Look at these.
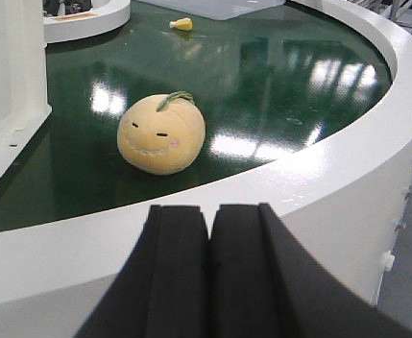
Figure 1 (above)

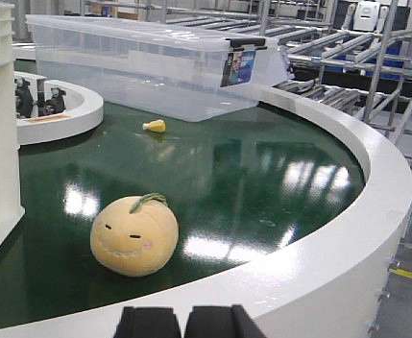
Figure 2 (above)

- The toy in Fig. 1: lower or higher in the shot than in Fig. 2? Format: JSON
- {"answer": "higher"}
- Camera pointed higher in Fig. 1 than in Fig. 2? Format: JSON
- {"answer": "no"}
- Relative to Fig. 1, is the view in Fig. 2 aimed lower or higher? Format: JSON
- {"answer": "higher"}
